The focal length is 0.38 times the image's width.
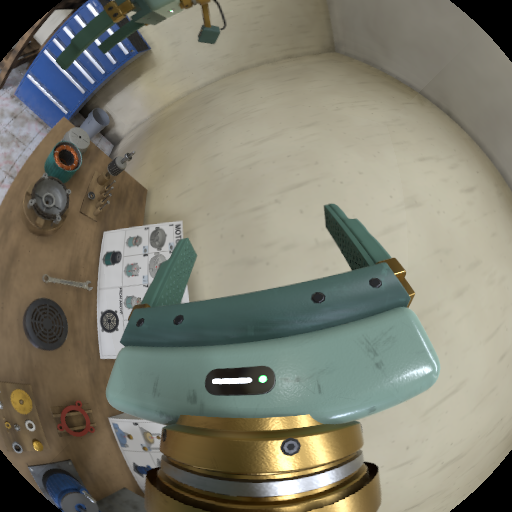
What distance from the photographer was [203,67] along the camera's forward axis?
1.115m

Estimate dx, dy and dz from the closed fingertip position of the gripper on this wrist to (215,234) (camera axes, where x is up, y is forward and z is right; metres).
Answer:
(0.052, 0.481, -0.135)

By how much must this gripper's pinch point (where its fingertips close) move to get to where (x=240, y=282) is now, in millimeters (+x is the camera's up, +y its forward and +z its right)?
(-96, 400, -45)

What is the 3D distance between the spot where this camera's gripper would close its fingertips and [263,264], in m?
0.400

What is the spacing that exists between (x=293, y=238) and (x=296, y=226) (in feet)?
0.130

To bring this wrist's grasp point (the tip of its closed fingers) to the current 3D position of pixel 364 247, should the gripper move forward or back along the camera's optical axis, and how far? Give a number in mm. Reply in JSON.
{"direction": "back", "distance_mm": 63}

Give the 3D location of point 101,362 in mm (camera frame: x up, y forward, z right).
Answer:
(-303, 366, -440)

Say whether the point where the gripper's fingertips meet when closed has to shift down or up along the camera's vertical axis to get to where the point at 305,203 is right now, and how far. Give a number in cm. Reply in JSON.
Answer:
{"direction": "up", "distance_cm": 14.4}

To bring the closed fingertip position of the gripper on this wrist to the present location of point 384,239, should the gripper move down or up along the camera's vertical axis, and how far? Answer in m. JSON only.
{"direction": "up", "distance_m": 0.027}

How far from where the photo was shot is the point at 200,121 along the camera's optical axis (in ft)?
3.206

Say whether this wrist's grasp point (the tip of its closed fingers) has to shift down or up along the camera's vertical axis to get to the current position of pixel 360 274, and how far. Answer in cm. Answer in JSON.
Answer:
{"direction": "down", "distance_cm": 2.6}

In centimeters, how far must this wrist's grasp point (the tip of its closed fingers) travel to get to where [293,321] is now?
10.5

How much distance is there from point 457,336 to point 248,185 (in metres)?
0.854

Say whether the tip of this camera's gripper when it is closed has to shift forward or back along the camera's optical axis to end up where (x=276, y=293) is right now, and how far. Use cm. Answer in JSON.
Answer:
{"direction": "back", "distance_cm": 8.7}

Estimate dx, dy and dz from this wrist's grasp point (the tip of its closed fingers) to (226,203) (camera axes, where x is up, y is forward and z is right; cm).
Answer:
(16.7, 51.3, -10.5)

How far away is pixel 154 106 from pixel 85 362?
2.113m

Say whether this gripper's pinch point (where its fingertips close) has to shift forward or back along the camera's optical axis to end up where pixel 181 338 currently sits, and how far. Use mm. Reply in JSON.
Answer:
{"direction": "back", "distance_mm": 93}

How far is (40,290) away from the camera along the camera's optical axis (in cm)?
25.7

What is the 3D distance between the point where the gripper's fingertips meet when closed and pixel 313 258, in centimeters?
39.4

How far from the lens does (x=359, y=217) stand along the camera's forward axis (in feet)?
1.665
